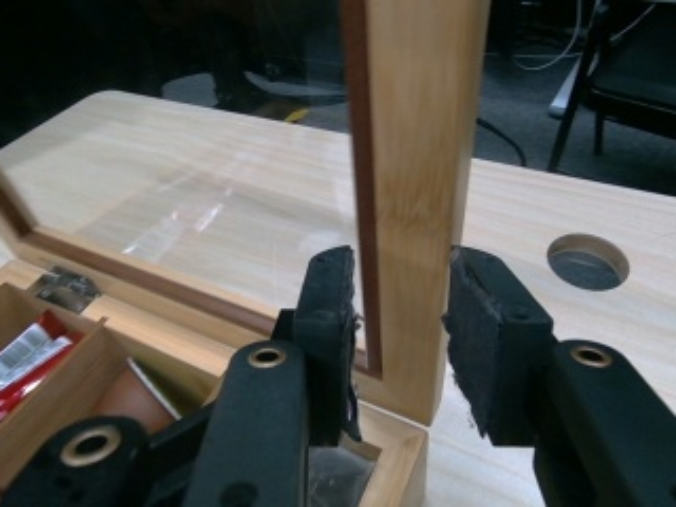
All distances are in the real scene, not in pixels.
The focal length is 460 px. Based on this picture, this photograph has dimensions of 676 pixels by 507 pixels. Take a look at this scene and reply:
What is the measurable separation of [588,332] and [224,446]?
0.839ft

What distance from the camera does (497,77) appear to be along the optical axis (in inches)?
65.22

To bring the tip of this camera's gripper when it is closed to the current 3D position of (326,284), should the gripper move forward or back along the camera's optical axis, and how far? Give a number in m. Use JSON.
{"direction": "back", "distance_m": 0.026}

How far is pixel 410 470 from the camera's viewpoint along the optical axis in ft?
0.49

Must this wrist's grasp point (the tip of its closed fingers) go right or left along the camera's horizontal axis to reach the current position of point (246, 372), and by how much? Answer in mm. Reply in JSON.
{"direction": "left", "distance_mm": 27}

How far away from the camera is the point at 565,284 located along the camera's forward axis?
0.918 feet

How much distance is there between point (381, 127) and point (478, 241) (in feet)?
0.82

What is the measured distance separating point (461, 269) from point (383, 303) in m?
0.03

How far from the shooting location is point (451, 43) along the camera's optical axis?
0.225 feet

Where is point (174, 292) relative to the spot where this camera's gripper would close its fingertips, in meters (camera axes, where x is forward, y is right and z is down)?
(0.085, -0.083, 0.010)

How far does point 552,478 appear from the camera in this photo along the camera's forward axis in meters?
0.07

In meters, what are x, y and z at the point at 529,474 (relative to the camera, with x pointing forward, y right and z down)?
(0.209, 0.089, 0.103)

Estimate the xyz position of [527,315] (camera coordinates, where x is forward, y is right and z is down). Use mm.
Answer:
(73, 31, 10)

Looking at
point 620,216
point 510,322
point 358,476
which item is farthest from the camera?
point 620,216

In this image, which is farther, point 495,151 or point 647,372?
point 495,151

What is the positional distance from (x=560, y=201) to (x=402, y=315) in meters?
0.27

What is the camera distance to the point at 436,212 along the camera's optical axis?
3.29 inches

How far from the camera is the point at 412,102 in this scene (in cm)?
7.5

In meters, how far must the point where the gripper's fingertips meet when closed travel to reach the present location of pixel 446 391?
0.15

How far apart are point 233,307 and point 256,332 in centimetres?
1.6

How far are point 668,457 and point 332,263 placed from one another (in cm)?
6.2

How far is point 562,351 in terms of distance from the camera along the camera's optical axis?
0.07 m

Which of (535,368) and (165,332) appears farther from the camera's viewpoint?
(165,332)

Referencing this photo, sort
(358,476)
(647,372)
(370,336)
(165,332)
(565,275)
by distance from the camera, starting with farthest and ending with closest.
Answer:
(565,275)
(647,372)
(165,332)
(358,476)
(370,336)

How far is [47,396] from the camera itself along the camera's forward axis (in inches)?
7.61

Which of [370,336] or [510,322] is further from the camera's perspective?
[370,336]

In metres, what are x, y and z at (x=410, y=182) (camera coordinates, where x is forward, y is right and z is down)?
(0.082, 0.013, -0.013)
